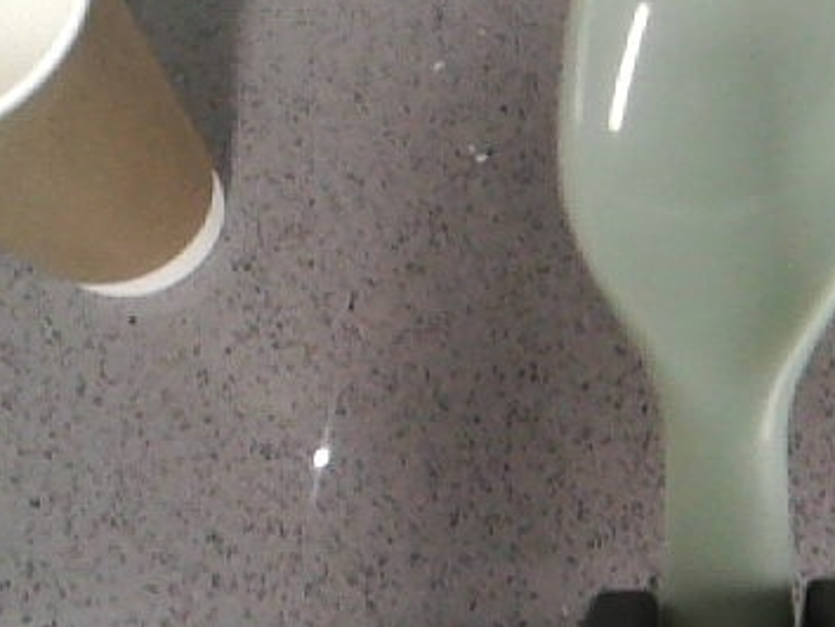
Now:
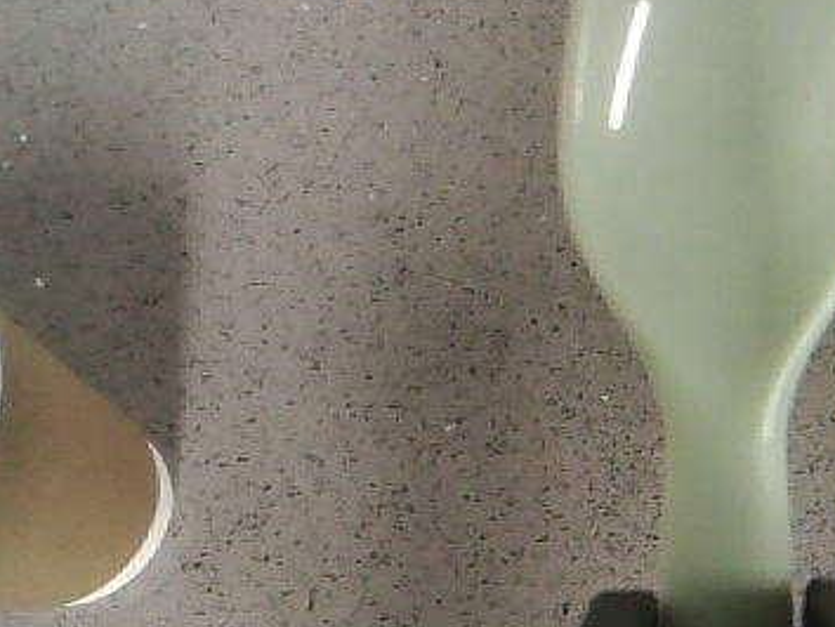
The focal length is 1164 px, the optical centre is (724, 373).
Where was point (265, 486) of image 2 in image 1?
[310, 201]
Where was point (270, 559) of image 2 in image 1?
[313, 265]
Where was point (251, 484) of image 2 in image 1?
[297, 198]
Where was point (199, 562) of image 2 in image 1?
[248, 264]
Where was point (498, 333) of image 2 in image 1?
[528, 77]
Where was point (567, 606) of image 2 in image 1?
[587, 317]
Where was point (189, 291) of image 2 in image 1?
[242, 27]
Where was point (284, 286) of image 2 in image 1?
[329, 27]
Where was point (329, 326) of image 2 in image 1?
[370, 63]
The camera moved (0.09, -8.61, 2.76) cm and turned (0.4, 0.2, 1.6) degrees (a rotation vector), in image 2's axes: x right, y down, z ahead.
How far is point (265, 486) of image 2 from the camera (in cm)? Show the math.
Match in image 1: (310, 201)
Lens distortion: small
Corrected for the turn = (310, 201) rotated by (-0.4, -0.2, -1.6) degrees = (301, 221)
Shift in y = 221 - 486 = -265 px
Pixels from centre = 221 - 373 = -152 px
Depth = (focal length · move down - pixels from centre · move ahead) / shift = (1164 · (-8.61) - (-152) · 2.76) / (-265) = (-10022.04 - (-419.52)) / (-265) = -9602.52 / (-265) = 36.2 cm
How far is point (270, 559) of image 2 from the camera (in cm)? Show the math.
Match in image 1: (313, 265)
Lens distortion: small
Corrected for the turn = (313, 265) rotated by (-0.4, -0.2, -1.6) degrees = (306, 285)
Shift in y = 285 - 559 = -274 px
Pixels from centre = 285 - 373 = -88 px
Depth = (focal length · move down - pixels from centre · move ahead) / shift = (1164 · (-8.61) - (-88) · 2.76) / (-274) = (-10022.04 - (-242.88)) / (-274) = -9779.16 / (-274) = 35.7 cm
